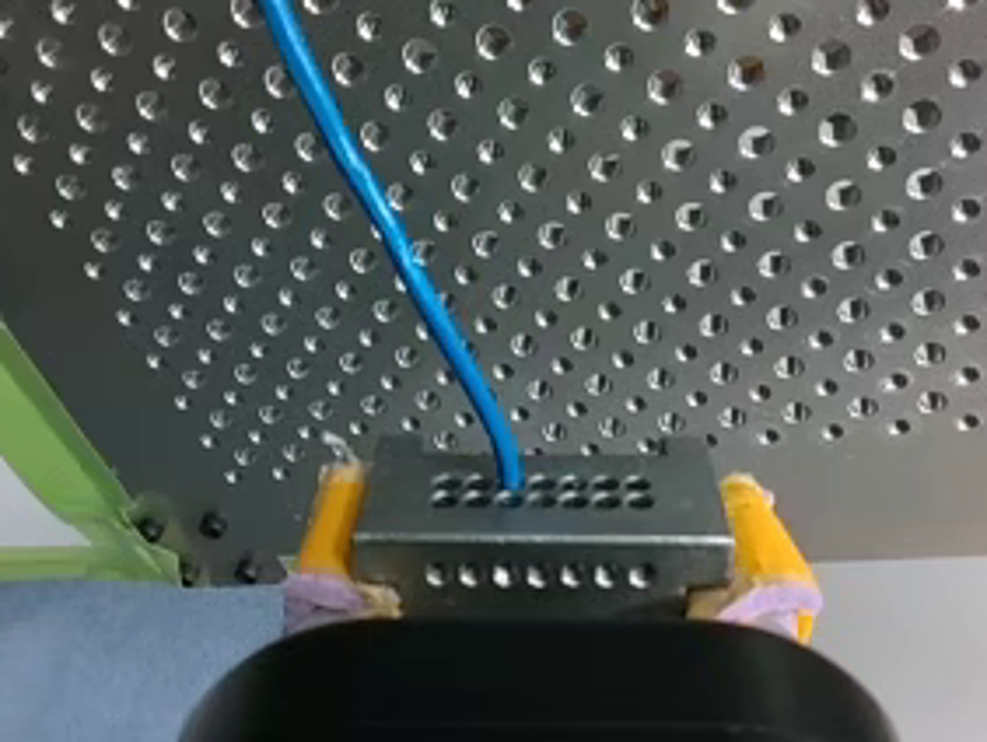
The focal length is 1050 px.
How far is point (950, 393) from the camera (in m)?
0.322
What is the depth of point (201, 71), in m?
0.283
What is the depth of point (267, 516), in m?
0.416
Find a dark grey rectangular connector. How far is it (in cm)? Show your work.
Pixel: (593, 544)
Opposite edges: (358, 525), (726, 530)
Apparent size = √((726 - 358)² + (530 - 525)²) = 368 px
Actual size ≈ 4.0 cm
Depth = focal length × actual size / apparent size = 1050 × 4.0 / 368 = 11.4 cm
